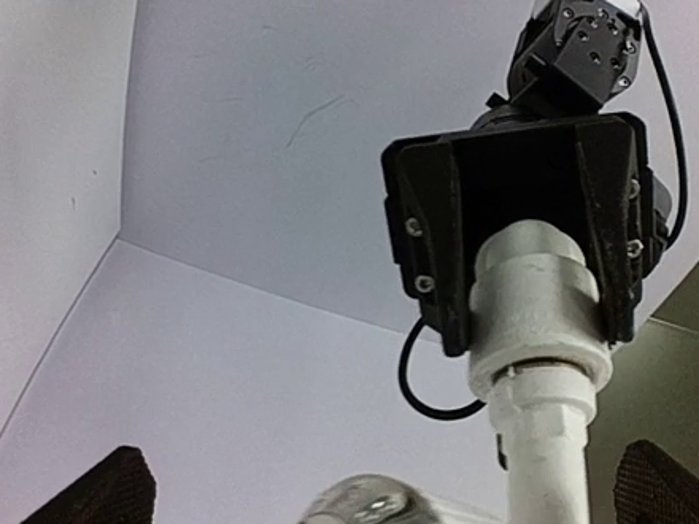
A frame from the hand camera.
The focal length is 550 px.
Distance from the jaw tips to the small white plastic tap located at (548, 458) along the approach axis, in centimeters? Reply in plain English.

The small white plastic tap located at (548, 458) lies ahead of the gripper tips, along the gripper axis, by 0.9 centimeters.

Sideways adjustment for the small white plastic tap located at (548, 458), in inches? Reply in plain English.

Compared with the fingertips, the small white plastic tap located at (548, 458) sits off to the side by 1.3 inches to the right.

